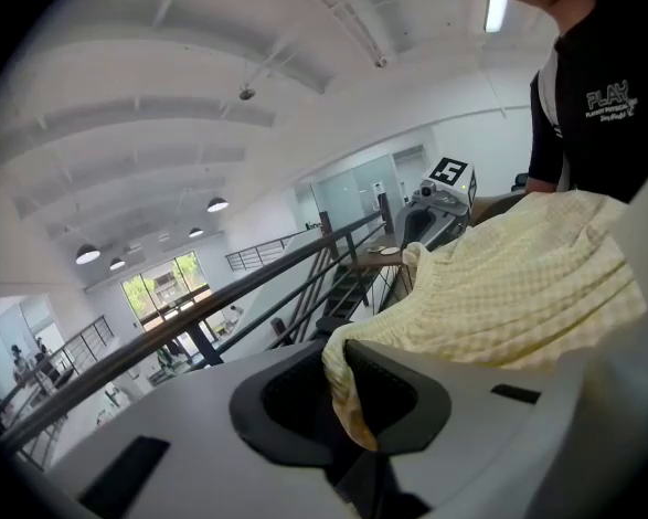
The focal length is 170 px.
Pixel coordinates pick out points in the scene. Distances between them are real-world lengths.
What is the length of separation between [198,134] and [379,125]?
359.3 centimetres

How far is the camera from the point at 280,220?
15.635ft

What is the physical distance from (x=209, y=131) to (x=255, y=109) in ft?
3.56

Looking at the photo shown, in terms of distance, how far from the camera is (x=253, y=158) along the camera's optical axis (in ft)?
13.76

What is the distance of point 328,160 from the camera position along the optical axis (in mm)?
3173

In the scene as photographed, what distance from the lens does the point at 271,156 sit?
3.89 m

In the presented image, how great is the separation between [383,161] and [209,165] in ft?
15.94

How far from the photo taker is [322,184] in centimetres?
540.7

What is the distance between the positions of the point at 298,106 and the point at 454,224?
4.32 metres

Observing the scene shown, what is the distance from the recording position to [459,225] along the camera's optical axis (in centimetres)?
22.4

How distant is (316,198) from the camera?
539.3cm

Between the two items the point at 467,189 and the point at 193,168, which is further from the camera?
the point at 193,168

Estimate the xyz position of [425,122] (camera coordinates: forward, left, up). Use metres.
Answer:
(1.977, -1.635, 2.265)

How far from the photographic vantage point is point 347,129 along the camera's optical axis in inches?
106.57

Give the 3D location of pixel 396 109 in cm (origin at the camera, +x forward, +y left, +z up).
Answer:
(211.7, -121.5, 257.5)

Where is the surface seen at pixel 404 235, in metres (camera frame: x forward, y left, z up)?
(0.264, -0.137, 0.041)

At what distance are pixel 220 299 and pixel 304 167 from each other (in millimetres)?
3626

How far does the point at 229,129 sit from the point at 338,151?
8.167 feet

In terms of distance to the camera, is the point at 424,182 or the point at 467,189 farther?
the point at 424,182

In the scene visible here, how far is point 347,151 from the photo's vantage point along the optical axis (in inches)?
114.26

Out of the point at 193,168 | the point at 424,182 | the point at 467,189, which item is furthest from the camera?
the point at 193,168

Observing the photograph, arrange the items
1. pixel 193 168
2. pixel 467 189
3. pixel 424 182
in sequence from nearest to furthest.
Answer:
pixel 467 189
pixel 424 182
pixel 193 168
